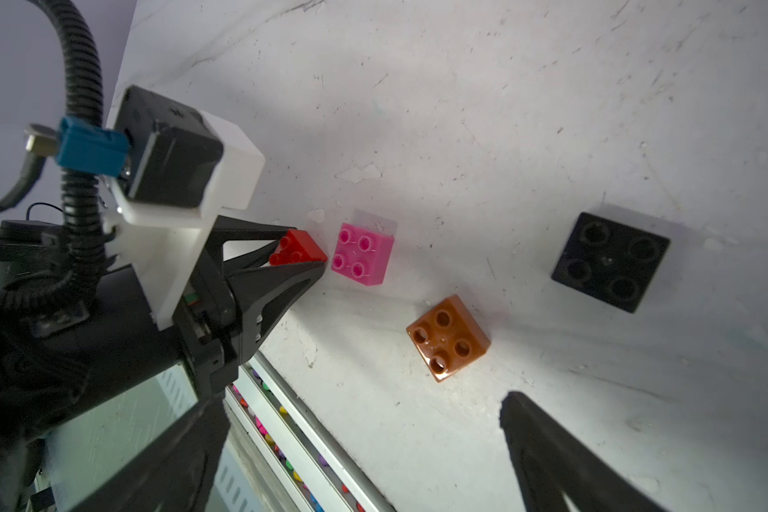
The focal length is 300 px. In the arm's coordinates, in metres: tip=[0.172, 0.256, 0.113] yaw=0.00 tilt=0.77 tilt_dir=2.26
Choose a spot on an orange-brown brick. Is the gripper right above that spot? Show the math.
Orange-brown brick: pixel (447, 337)
Spot straight below the gripper: (436, 357)
Offset right in the picture ~ 0.006 m
Offset up in the picture ~ 0.009 m
Picture right, in the arm's axes = (cos(yaw), sin(yaw)) = (cos(0.00), sin(0.00)) = (1.000, 0.000)
Picture up, in the arm's axes = (-sin(yaw), cos(yaw)) = (0.000, 1.000)
Move = offset right * picture right + offset up * picture up = 0.006 * (1.000, 0.000) + 0.009 * (0.000, 1.000) = (0.006, 0.009) m
Target = tip + move = (0.172, 0.256) + (0.006, 0.009) = (0.178, 0.265) m
Distance to move = sqrt(0.006**2 + 0.009**2) = 0.011 m
Lined up (within 0.02 m)? 0.011 < 0.02, so yes
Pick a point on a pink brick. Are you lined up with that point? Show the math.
Pink brick: pixel (362, 254)
Spot straight below the gripper: (436, 357)
Offset right in the picture ~ -0.047 m
Offset up in the picture ~ 0.052 m
Picture right, in the arm's axes = (cos(yaw), sin(yaw)) = (cos(0.00), sin(0.00)) = (1.000, 0.000)
Picture up, in the arm's axes = (-sin(yaw), cos(yaw)) = (0.000, 1.000)
Move = offset right * picture right + offset up * picture up = -0.047 * (1.000, 0.000) + 0.052 * (0.000, 1.000) = (-0.047, 0.052) m
Target = tip + move = (0.172, 0.256) + (-0.047, 0.052) = (0.125, 0.308) m
Distance to move = sqrt((-0.047)**2 + 0.052**2) = 0.070 m
Lined up (within 0.02 m)? 0.070 >= 0.02, so no
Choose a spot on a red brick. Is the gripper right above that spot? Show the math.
Red brick: pixel (298, 250)
Spot straight below the gripper: (436, 357)
Offset right in the picture ~ -0.100 m
Offset up in the picture ~ 0.057 m
Picture right, in the arm's axes = (cos(yaw), sin(yaw)) = (cos(0.00), sin(0.00)) = (1.000, 0.000)
Picture up, in the arm's axes = (-sin(yaw), cos(yaw)) = (0.000, 1.000)
Move = offset right * picture right + offset up * picture up = -0.100 * (1.000, 0.000) + 0.057 * (0.000, 1.000) = (-0.100, 0.057) m
Target = tip + move = (0.172, 0.256) + (-0.100, 0.057) = (0.072, 0.313) m
Distance to move = sqrt((-0.100)**2 + 0.057**2) = 0.115 m
Lined up (within 0.02 m)? 0.115 >= 0.02, so no
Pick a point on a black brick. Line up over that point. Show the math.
Black brick: pixel (609, 262)
Spot straight below the gripper: (436, 357)
Offset right in the picture ~ 0.076 m
Offset up in the picture ~ 0.046 m
Picture right, in the arm's axes = (cos(yaw), sin(yaw)) = (cos(0.00), sin(0.00)) = (1.000, 0.000)
Picture up, in the arm's axes = (-sin(yaw), cos(yaw)) = (0.000, 1.000)
Move = offset right * picture right + offset up * picture up = 0.076 * (1.000, 0.000) + 0.046 * (0.000, 1.000) = (0.076, 0.046) m
Target = tip + move = (0.172, 0.256) + (0.076, 0.046) = (0.248, 0.302) m
Distance to move = sqrt(0.076**2 + 0.046**2) = 0.089 m
Lined up already (within 0.02 m)? 0.089 >= 0.02, so no
